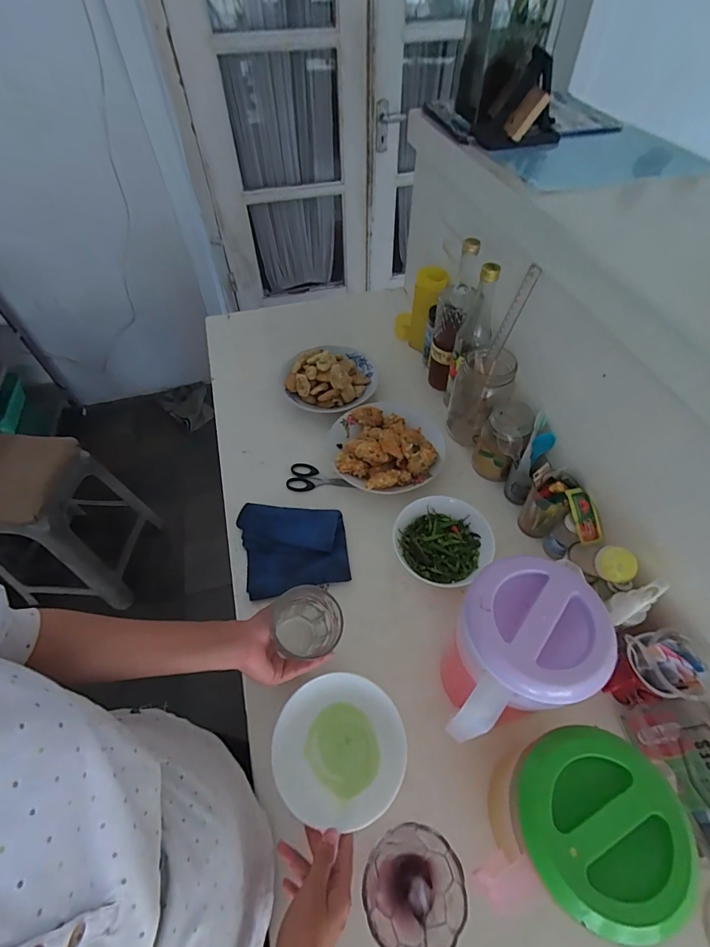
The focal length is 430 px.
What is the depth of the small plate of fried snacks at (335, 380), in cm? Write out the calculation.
Opposite edges: (284, 380), (375, 380)
Real size ≈ 18.1 cm
Size in the image = 375 − 284 = 91 px
Distance = focal length × real size ÷ size in the image = 430 × 18.1 ÷ 91 = 85.5 cm
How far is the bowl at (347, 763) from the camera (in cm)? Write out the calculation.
Opposite edges: (341, 672), (341, 833)
Real size ≈ 18.3 cm
Size in the image = 833 − 672 = 161 px
Distance = focal length × real size ÷ size in the image = 430 × 18.3 ÷ 161 = 48.9 cm
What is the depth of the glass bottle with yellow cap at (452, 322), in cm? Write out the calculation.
Opposite edges: (473, 238), (429, 384)
Real size ≈ 28.0 cm
Size in the image = √((473 − 429)² + (384 − 238)²) = 152 px
Distance = focal length × real size ÷ size in the image = 430 × 28.0 ÷ 152 = 79.2 cm
